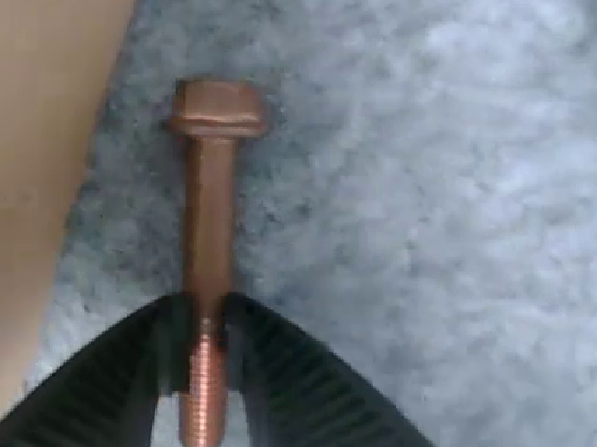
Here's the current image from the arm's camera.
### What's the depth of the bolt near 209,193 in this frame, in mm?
Its depth is about 109 mm.

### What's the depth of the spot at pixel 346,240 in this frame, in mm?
Its depth is about 117 mm.

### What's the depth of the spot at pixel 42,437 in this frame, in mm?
Its depth is about 83 mm.

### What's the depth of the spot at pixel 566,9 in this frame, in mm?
Its depth is about 108 mm.

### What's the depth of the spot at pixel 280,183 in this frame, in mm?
Its depth is about 115 mm.

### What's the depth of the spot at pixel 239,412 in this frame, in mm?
Its depth is about 126 mm.

